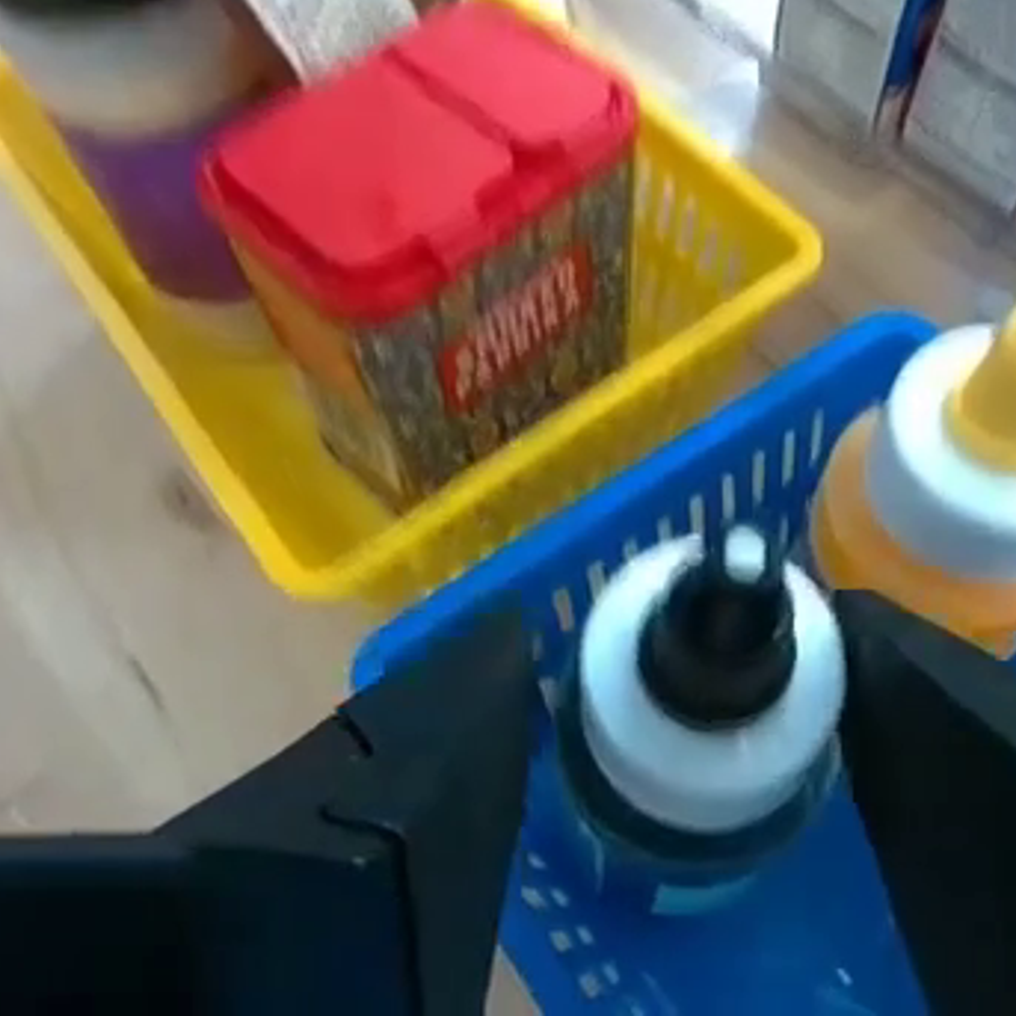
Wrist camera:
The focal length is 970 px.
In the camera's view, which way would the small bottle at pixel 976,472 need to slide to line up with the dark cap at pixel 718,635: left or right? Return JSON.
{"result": "left"}
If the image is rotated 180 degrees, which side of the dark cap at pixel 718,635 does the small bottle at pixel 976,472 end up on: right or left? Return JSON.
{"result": "left"}
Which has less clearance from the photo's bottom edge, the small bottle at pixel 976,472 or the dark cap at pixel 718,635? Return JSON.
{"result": "the dark cap"}
